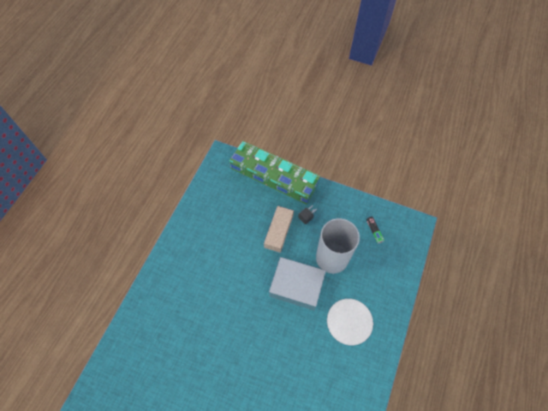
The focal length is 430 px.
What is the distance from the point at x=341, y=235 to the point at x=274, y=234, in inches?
6.1
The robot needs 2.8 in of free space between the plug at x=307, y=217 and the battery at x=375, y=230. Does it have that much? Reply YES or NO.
YES
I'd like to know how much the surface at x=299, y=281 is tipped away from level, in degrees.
0
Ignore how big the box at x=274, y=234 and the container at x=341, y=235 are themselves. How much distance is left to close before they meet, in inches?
3.2
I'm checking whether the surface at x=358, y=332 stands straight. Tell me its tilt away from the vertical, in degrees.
90
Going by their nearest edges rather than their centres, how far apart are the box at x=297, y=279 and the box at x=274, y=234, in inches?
1.0
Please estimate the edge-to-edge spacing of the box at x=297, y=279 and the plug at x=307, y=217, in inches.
4.3
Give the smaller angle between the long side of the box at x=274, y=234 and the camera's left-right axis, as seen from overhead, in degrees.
72
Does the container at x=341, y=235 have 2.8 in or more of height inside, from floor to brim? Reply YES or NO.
YES
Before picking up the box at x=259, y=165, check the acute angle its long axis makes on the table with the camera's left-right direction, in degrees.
28
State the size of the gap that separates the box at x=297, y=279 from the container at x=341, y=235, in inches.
0.4
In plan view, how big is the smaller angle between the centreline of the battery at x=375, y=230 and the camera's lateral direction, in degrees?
71
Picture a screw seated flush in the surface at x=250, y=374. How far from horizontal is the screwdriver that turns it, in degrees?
90
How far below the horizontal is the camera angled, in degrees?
63
